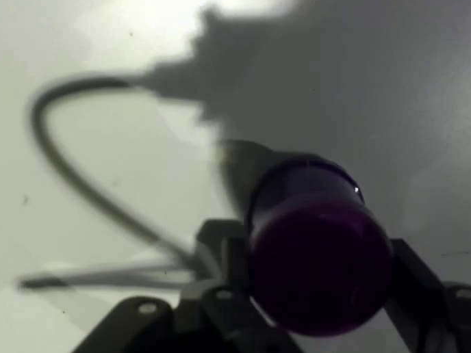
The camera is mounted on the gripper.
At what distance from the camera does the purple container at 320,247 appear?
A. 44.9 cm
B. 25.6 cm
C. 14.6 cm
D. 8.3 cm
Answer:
C.
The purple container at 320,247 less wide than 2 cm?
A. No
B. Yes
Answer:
A.
